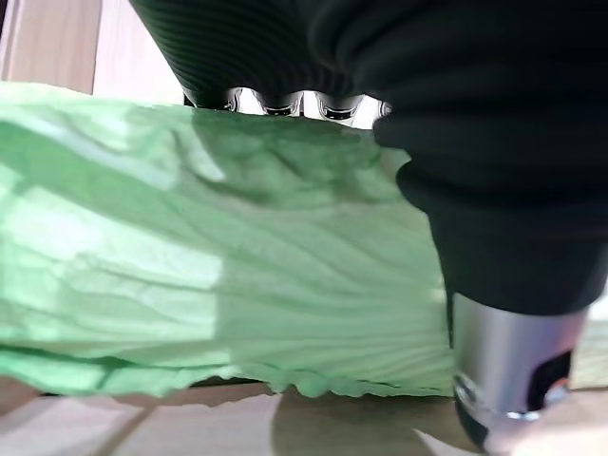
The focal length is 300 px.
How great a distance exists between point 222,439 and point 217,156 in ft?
0.378

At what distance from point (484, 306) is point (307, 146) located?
69 mm

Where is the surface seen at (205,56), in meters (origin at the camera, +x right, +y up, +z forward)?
(-0.029, 0.052, 0.083)

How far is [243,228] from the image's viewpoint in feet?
0.303

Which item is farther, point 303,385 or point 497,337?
point 303,385

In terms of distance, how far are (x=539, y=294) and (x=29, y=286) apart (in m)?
0.136

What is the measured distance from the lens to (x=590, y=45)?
0.138 ft

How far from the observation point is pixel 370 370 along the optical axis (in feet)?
0.335

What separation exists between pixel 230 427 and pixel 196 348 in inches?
2.31

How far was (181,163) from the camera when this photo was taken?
8.9 cm

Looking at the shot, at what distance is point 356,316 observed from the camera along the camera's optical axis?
0.094 metres

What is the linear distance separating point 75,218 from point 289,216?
6.4 cm

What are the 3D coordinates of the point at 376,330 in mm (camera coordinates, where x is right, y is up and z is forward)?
(21, -27, 95)

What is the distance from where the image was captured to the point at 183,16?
0.220ft

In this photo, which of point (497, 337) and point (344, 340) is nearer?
point (497, 337)

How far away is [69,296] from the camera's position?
0.291 feet

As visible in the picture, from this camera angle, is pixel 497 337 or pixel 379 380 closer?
pixel 497 337

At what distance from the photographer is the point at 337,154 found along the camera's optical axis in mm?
98

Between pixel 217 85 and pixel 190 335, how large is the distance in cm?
8.2

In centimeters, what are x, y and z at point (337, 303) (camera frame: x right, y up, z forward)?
(0.8, -1.8, 9.2)

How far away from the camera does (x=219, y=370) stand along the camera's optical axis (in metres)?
0.106
